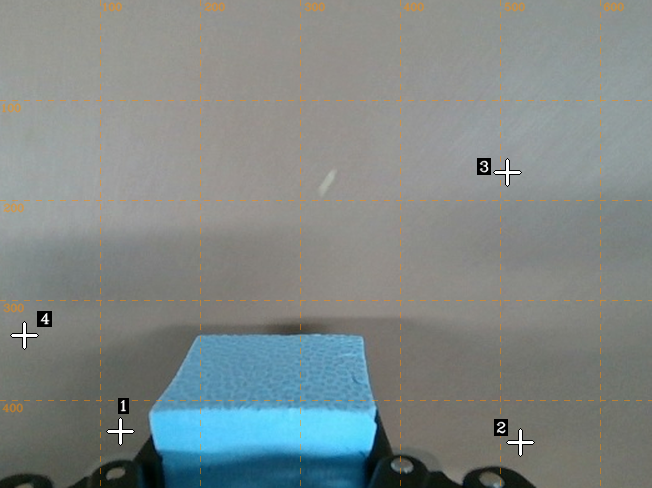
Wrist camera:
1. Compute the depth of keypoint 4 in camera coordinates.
21 centimeters, roughly.
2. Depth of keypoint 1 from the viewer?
Somewhere near 22 centimeters.
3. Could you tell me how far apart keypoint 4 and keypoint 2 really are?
Just about 23 centimeters.
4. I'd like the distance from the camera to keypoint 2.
Estimated at 22 centimeters.
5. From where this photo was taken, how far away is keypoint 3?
It's about 20 centimeters away.
